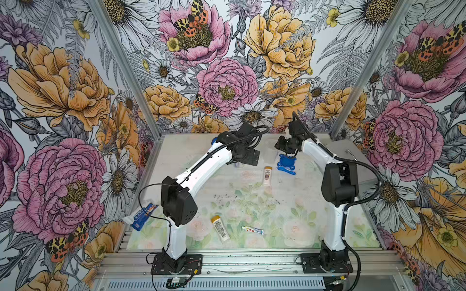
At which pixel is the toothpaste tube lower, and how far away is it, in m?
(253, 229), 0.833 m
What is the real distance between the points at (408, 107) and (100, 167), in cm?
126.1
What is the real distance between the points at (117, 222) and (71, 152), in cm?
40.6
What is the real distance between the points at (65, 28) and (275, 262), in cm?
113.5
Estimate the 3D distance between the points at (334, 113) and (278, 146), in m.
0.516
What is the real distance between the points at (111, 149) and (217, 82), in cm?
60.5
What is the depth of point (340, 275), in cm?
73.2
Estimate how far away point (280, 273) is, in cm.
74.5
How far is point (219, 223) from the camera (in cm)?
83.9
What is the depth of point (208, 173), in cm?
53.6
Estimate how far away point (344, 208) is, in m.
0.592
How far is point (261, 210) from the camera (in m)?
0.903
